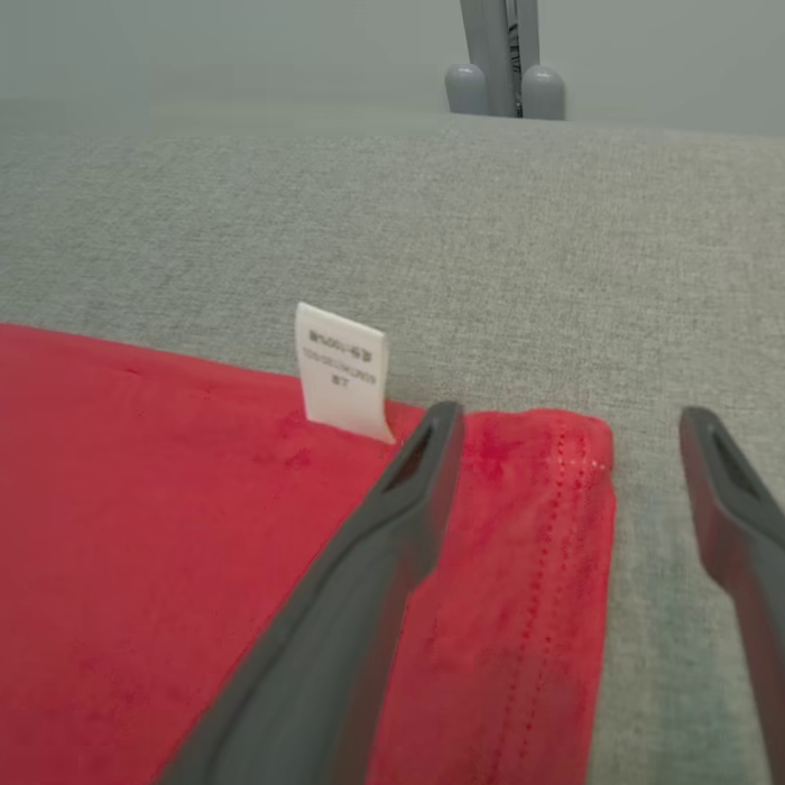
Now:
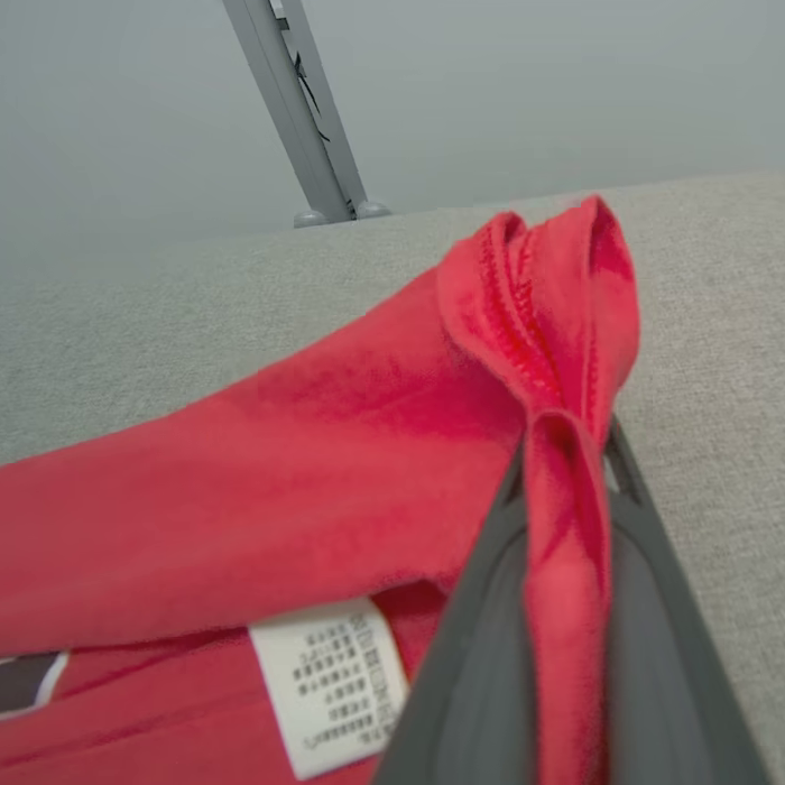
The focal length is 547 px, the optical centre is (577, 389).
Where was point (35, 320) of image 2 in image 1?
[130, 206]
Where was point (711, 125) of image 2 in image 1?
out of view
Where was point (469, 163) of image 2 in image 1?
[681, 40]
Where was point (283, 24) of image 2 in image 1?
out of view
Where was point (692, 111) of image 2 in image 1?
out of view
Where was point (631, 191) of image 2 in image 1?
out of view
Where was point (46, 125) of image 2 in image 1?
out of view
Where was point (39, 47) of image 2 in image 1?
out of view
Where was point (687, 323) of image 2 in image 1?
out of view
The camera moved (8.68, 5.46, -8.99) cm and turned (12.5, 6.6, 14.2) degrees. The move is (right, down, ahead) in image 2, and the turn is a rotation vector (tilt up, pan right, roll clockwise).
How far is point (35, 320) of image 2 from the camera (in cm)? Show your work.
Match in image 1: (130, 206)
Lens distortion: too large to triangulate
Depth: about 27.2 cm
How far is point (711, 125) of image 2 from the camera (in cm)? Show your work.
Match in image 1: out of view, so can't triangulate
Depth: about 57.8 cm
